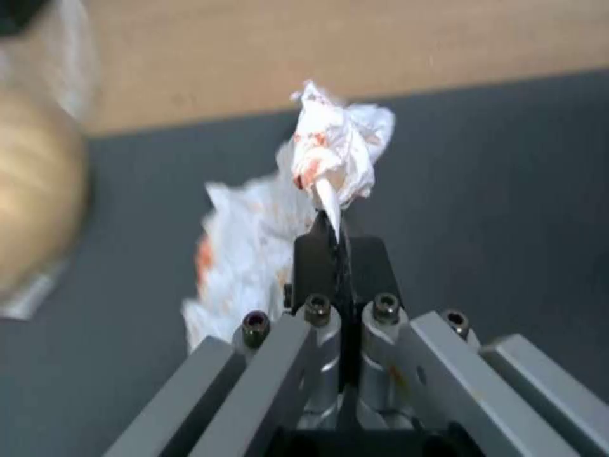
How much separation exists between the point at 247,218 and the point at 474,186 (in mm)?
111

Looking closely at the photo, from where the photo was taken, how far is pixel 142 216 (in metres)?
0.15

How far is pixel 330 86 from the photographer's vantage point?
20.1 centimetres

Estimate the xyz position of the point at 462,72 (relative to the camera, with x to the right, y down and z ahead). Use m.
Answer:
(0.105, -0.079, 0.205)

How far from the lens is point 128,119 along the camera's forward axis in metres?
0.19

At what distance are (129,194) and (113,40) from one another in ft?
0.49

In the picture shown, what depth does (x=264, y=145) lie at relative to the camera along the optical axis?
173 millimetres

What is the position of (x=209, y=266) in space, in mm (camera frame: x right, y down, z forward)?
(-41, 12, 131)

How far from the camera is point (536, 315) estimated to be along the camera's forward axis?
0.12 metres

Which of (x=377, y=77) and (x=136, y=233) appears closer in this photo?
(x=136, y=233)

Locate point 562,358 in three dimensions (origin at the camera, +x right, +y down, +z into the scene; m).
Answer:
(0.091, 0.034, 0.109)

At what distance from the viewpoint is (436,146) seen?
0.17 metres

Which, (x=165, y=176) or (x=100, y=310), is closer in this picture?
(x=100, y=310)

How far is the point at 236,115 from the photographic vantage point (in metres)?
0.19

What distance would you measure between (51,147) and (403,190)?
0.17 m

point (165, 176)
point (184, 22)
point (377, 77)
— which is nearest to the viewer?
point (165, 176)

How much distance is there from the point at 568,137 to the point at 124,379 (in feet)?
0.75

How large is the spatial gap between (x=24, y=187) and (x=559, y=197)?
24.3 centimetres

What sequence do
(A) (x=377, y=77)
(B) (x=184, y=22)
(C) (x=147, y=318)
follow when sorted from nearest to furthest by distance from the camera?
(C) (x=147, y=318)
(A) (x=377, y=77)
(B) (x=184, y=22)

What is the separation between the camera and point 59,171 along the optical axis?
149 millimetres

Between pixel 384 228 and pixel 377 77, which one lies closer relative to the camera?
pixel 384 228

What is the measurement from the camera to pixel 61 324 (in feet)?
0.41

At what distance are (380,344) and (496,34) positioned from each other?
228 millimetres
